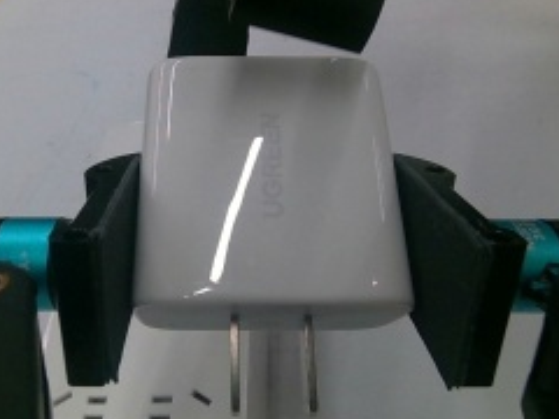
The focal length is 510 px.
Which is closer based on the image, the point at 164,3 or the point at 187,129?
the point at 187,129

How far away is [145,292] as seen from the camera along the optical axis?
7.5 cm

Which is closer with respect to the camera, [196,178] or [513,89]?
[196,178]

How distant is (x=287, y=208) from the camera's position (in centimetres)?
8.0

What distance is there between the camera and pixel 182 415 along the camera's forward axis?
0.171 metres

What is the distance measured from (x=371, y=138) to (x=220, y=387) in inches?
4.70

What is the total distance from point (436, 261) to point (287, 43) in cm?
28.7

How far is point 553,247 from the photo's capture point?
76 millimetres

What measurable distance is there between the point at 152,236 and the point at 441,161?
7.95 inches

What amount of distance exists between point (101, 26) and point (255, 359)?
33.0cm

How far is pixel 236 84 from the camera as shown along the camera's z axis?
0.088 metres

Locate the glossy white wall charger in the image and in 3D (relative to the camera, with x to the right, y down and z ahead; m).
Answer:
(262, 194), at (-0.003, -0.002, 0.080)

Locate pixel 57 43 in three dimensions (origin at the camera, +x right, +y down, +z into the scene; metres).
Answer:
(-0.189, -0.141, 0.404)

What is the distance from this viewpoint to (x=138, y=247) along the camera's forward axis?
77 millimetres

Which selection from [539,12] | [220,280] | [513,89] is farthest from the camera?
[539,12]

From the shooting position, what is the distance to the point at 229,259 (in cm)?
7.7

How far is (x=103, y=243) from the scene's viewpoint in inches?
2.48

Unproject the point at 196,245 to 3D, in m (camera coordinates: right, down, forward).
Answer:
(-0.013, 0.005, 0.077)
